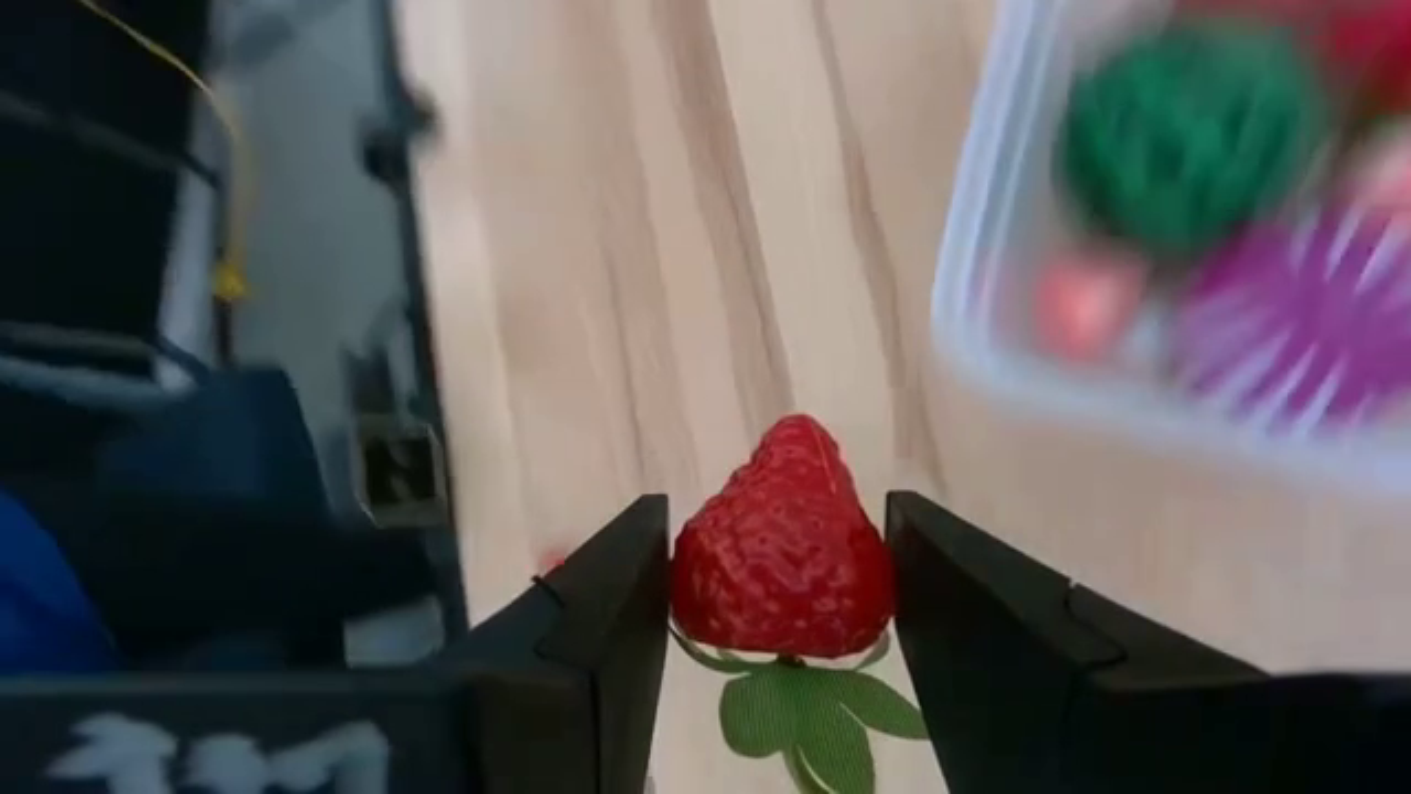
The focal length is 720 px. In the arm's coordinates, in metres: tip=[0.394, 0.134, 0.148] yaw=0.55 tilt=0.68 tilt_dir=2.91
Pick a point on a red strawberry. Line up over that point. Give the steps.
Red strawberry: pixel (781, 548)
Spot straight below the gripper: (777, 522)
Error right in the image ~ 0.008 m
Error up in the image ~ -0.002 m
Image right, in the arm's axes = (cos(yaw), sin(yaw)) = (cos(0.55), sin(0.55)) = (0.853, 0.523)
Image up, in the arm's axes = (-sin(yaw), cos(yaw)) = (-0.523, 0.853)
Move = error right * image right + error up * image up = 0.008 * (0.853, 0.523) + (-0.002) * (-0.523, 0.853) = (0.008, 0.002) m
Goal = tip + move = (0.394, 0.134) + (0.008, 0.002) = (0.402, 0.136) m
Length of the move = sqrt(0.008**2 + 0.002**2) = 0.008 m
Lined up already (within 0.02 m)? 0.008 < 0.02, so yes
